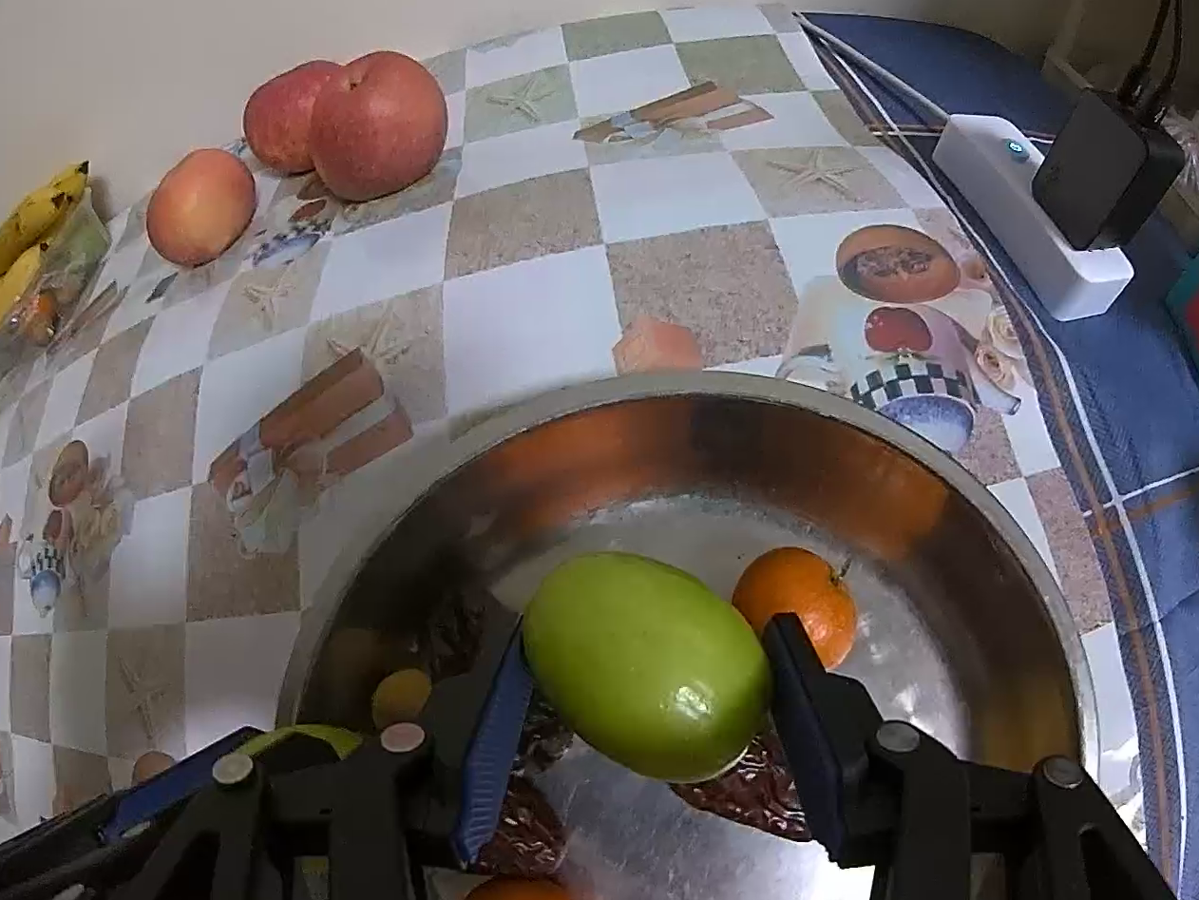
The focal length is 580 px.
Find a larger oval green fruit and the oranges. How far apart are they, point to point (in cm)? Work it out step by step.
Larger oval green fruit: at (646, 662), depth ≈ 9.6 cm
Oranges: at (795, 591), depth ≈ 14.3 cm
Gap in the image plane ≈ 3.8 cm
Depth gap = 14.3 - 9.6 = 4.7 cm
Total distance = √(gap in the image plane² + depth gap²) = √(3.8² + 4.7²) = 6.0 cm
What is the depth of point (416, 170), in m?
0.254
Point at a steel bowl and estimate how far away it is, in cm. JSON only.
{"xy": [949, 542], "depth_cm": 15.6}
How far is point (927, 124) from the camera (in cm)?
26.4
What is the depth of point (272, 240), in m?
0.263
